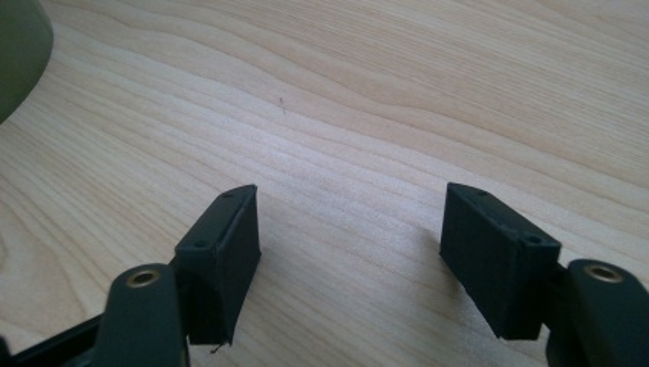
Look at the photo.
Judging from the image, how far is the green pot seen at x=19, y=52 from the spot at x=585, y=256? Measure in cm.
22.7
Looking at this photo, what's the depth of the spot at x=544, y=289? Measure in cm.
6.3
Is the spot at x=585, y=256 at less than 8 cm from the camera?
Nope
